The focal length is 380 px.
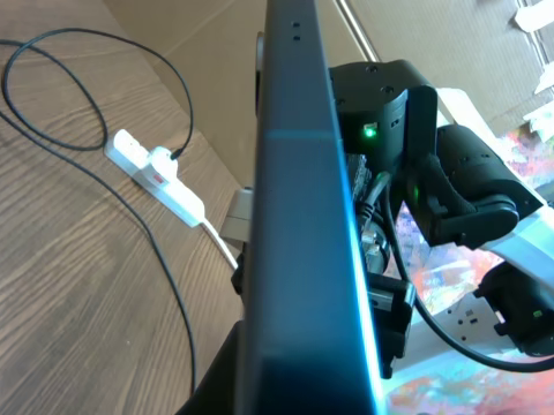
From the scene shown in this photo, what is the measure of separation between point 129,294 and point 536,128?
37.72 inches

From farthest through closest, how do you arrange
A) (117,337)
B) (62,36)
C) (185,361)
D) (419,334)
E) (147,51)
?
(147,51) > (62,36) > (185,361) > (419,334) > (117,337)

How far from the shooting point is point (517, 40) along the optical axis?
2.684 feet

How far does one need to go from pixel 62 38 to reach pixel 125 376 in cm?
55.5

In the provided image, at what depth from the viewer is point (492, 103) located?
0.88 metres

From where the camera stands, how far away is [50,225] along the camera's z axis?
16.15 inches

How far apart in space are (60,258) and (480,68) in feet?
2.94

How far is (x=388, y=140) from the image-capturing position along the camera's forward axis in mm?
218

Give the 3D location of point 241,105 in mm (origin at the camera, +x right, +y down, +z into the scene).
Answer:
(-85, -246, 903)

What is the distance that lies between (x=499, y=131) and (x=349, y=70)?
32.85 inches

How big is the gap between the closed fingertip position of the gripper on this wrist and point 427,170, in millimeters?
188

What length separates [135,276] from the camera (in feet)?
1.60

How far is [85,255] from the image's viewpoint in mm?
433

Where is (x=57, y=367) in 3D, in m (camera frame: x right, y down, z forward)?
(-0.204, 0.149, 0.338)

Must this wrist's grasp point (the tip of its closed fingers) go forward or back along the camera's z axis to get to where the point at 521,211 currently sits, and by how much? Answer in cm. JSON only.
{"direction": "forward", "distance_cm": 17.5}

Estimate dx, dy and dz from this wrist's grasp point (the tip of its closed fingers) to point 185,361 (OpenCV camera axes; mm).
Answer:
(-117, 169, 392)

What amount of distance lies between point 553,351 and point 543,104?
69.4 cm

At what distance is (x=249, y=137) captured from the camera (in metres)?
0.94

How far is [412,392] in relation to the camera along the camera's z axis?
51.28 inches

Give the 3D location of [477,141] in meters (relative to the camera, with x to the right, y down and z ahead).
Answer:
(0.145, -0.048, 0.275)

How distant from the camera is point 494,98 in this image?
0.87m

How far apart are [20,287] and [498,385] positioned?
1442 millimetres

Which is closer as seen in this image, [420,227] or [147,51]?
[420,227]

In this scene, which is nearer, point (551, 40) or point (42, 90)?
point (42, 90)

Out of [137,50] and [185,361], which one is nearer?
[185,361]

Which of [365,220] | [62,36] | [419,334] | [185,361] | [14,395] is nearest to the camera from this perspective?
[365,220]

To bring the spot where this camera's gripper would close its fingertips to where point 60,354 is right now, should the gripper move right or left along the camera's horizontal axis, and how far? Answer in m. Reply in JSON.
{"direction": "left", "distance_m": 0.202}
